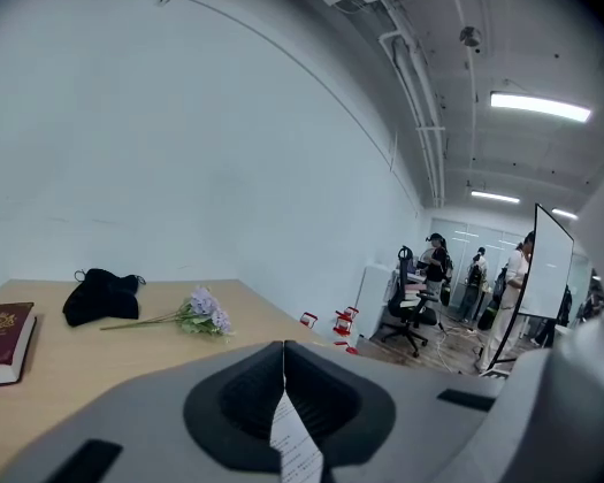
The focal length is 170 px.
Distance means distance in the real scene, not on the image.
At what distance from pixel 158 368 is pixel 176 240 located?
51.0cm

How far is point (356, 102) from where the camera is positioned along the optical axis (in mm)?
1389

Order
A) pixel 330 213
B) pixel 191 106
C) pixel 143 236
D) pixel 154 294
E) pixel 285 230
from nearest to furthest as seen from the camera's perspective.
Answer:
pixel 154 294, pixel 143 236, pixel 191 106, pixel 285 230, pixel 330 213

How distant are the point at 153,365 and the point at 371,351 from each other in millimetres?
1921

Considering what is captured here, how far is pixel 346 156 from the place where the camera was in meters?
1.353

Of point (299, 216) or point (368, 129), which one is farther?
point (368, 129)

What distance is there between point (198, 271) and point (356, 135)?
1618 mm

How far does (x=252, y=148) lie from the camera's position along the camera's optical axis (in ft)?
2.503

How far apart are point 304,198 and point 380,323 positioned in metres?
1.903

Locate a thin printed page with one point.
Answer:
(297, 459)

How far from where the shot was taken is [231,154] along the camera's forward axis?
69.5 centimetres

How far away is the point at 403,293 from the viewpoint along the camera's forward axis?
1.845 m

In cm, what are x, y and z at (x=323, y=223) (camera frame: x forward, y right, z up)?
(124.4, 15.6, 12.8)

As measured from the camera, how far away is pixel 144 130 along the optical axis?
423 mm

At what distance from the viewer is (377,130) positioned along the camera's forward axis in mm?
1768

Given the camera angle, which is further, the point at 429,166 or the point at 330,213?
the point at 429,166

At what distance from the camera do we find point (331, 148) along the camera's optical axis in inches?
47.19

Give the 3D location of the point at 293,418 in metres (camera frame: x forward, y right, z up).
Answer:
(0.177, -0.004, -0.251)
